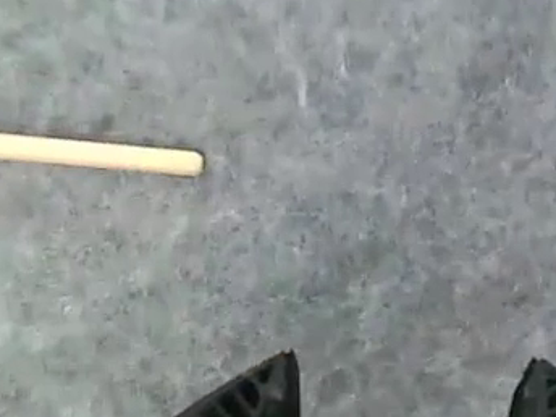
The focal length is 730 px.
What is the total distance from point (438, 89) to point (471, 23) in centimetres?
1.8

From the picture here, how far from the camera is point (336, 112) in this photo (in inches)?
6.72

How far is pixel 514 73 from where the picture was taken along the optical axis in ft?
0.571

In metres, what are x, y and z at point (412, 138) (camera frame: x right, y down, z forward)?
(0.031, -0.016, 0.170)

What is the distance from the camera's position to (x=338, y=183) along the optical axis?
0.168 m

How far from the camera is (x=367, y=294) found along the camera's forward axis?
16.3cm

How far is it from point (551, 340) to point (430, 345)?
0.028 m

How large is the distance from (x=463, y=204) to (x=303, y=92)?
45 mm

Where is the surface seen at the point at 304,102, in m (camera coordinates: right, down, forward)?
(0.006, -0.024, 0.171)

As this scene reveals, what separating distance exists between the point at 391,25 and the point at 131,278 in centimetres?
8.4

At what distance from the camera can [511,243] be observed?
0.166 m

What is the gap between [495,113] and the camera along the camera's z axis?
0.564ft

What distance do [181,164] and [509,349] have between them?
0.085 meters

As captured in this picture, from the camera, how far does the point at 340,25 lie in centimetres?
17.5

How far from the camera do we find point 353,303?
16.3 cm

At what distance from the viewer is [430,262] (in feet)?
0.541

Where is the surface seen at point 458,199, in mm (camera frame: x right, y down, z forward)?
(42, -2, 168)
